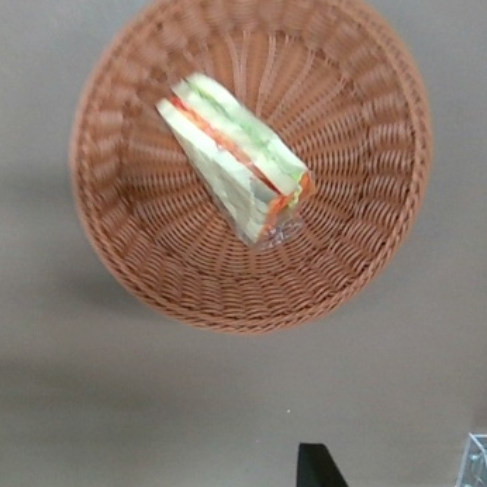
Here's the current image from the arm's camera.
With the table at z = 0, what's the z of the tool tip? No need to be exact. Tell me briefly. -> The tool tip's height over the table is 0.36 meters.
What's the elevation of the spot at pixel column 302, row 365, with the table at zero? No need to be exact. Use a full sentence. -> The spot at pixel column 302, row 365 is 0.00 meters above the table.
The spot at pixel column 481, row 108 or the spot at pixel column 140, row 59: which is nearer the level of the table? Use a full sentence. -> The one that's lower is the spot at pixel column 481, row 108.
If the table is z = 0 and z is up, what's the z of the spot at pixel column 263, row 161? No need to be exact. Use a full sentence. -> The spot at pixel column 263, row 161 is 0.11 meters above the table.
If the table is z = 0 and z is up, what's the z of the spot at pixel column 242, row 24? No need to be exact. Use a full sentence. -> Relative to the table, the height of the spot at pixel column 242, row 24 is 0.02 meters.
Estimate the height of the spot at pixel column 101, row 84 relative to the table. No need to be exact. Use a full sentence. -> Measured up from the table, the spot at pixel column 101, row 84 is at 0.05 meters.
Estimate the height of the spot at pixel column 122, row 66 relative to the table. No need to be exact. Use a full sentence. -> The spot at pixel column 122, row 66 is 0.04 meters above the table.
